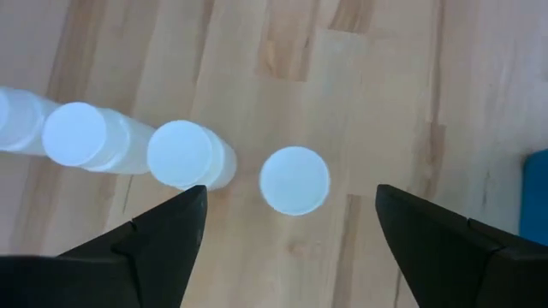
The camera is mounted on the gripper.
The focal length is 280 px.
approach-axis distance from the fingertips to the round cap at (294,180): 0.03 m
